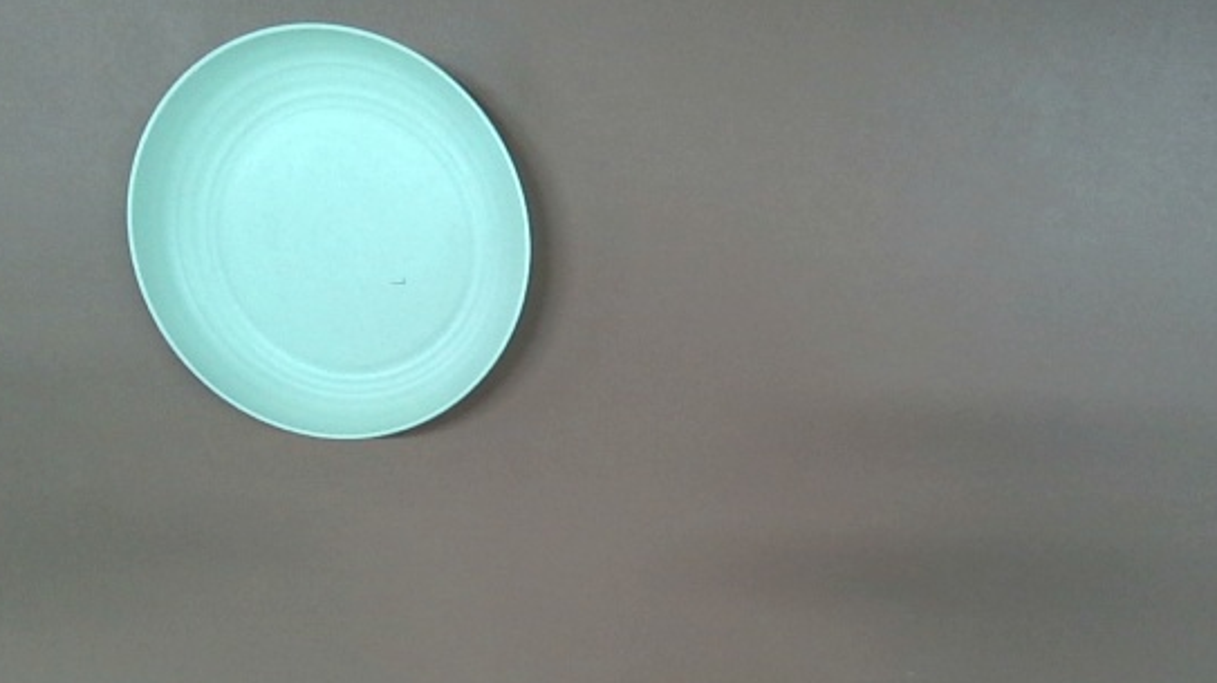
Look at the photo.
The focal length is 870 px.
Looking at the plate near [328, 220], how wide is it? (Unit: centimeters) around 22.8 centimeters
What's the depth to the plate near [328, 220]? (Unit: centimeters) around 49.8 centimeters
